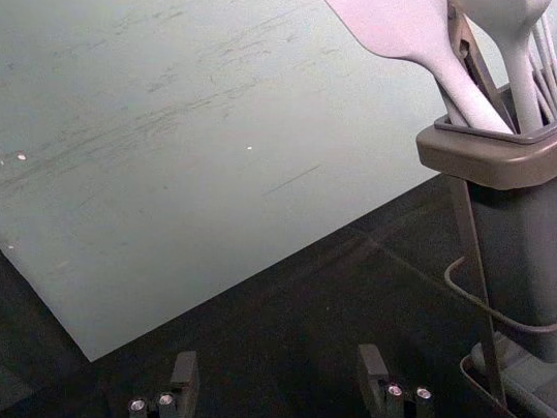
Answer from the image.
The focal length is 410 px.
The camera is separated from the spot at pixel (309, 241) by 0.81 metres.
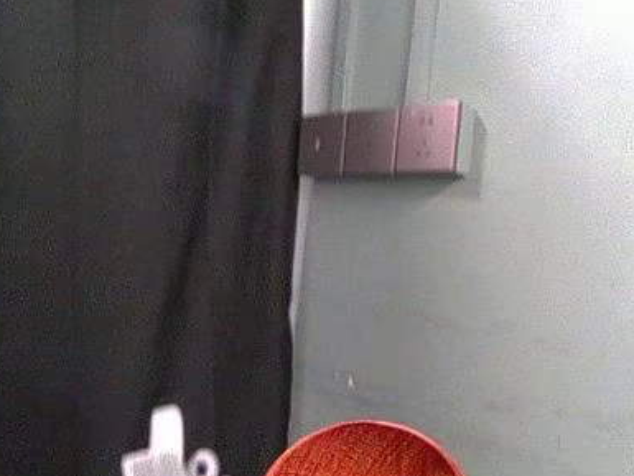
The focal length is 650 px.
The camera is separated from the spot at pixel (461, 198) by 0.83 metres.
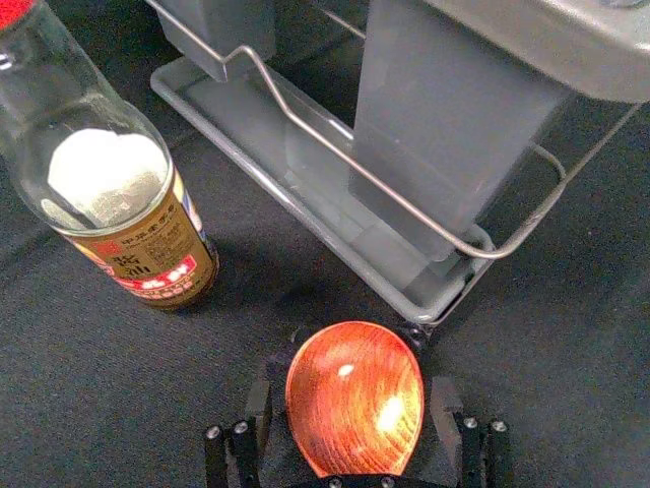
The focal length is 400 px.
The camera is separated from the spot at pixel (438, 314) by 0.19 metres.
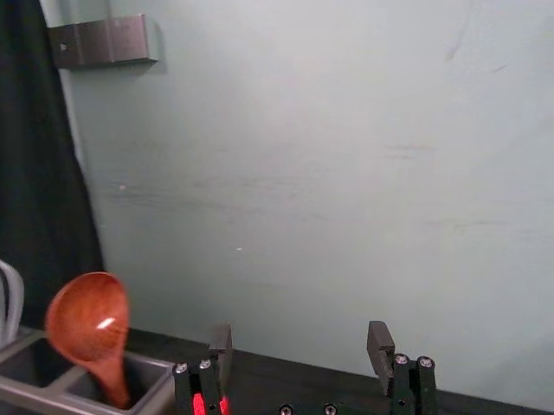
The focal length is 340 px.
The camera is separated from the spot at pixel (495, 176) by 0.62 metres.
